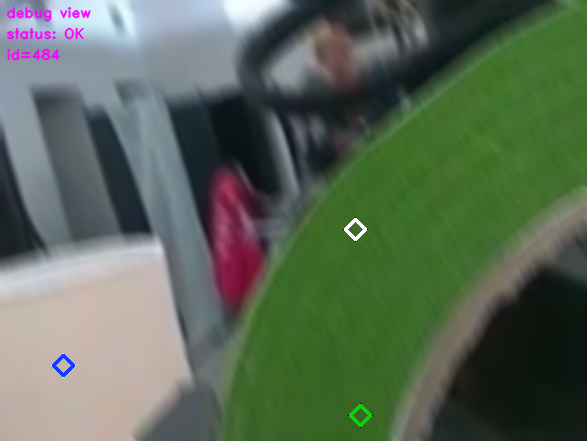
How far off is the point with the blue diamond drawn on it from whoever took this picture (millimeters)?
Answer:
Approx. 480 mm.
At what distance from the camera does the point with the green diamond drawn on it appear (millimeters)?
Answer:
Approx. 89 mm.
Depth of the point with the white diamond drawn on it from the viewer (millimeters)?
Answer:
Approx. 90 mm.
